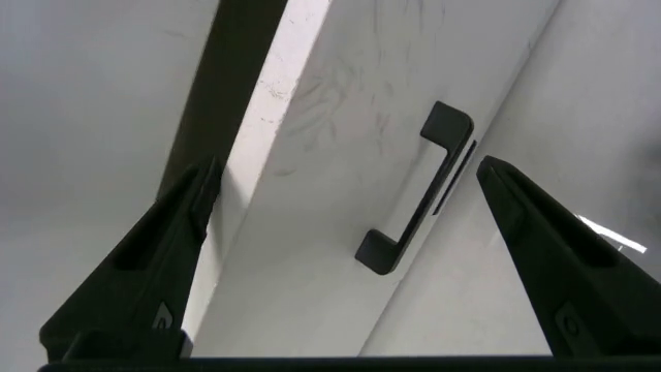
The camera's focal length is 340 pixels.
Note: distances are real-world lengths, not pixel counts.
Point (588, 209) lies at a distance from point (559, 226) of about 43.2 cm.
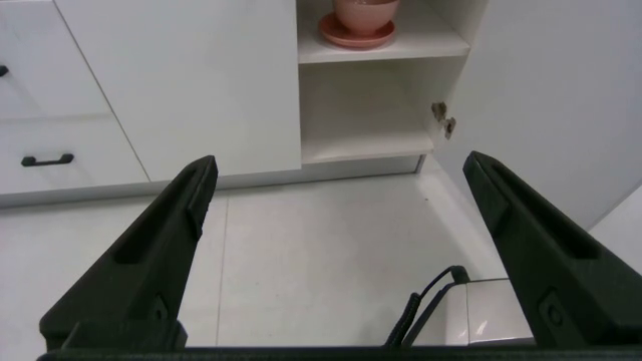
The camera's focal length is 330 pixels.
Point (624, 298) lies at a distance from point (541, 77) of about 60.8 cm.
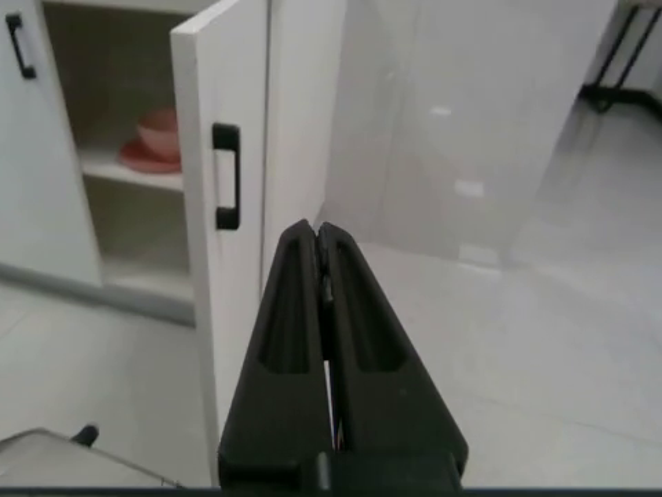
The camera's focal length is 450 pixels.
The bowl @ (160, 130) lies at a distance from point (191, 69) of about 63.7 cm.
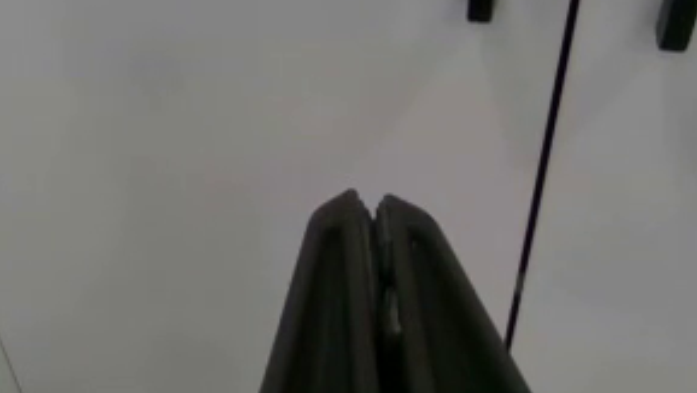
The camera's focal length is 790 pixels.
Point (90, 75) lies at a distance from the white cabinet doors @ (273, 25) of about 11.1 cm.
